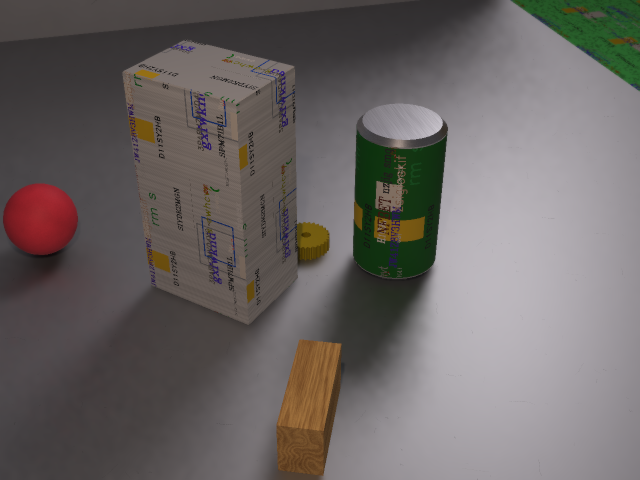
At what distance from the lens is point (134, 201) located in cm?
76.3

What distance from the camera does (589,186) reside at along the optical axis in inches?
30.98

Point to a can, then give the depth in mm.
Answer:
(398,190), 619 mm

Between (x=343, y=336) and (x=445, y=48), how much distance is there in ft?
1.819

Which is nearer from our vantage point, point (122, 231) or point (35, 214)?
point (35, 214)

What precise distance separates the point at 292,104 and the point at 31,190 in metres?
0.228

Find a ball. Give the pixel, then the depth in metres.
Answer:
[40, 219], 0.660 metres

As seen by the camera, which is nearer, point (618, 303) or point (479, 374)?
point (479, 374)

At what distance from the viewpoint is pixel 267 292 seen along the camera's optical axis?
0.633 m

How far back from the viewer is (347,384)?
574mm

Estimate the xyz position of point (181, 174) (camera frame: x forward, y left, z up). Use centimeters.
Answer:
(58.2, 9.3, 4.4)

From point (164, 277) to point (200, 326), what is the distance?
5.2 cm

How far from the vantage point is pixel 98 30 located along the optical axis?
1.098 meters

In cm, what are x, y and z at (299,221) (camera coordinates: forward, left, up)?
(73.8, 1.8, 1.6)

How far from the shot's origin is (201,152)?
0.561 m

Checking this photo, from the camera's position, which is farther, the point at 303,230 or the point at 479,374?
the point at 303,230

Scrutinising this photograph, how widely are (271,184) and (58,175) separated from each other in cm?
29.7

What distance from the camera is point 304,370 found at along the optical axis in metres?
0.530

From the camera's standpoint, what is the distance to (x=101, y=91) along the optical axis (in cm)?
95.2
